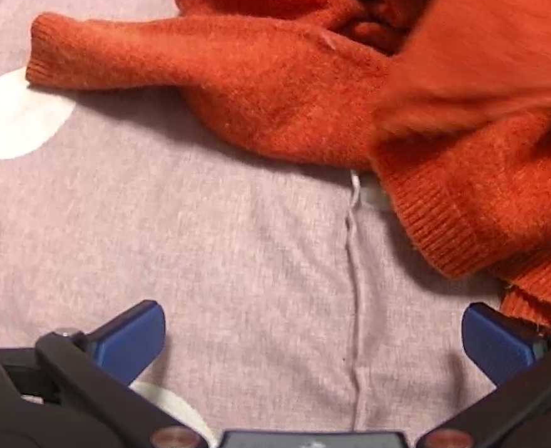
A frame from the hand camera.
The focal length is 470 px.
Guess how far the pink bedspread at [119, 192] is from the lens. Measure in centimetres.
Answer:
Approximately 18.4 centimetres.
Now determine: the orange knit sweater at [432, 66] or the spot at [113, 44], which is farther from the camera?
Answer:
The spot at [113, 44].
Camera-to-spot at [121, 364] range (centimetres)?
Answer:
Approximately 10.8 centimetres.
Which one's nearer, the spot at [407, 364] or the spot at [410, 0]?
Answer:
The spot at [407, 364].
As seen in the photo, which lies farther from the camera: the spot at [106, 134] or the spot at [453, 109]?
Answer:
The spot at [106, 134].
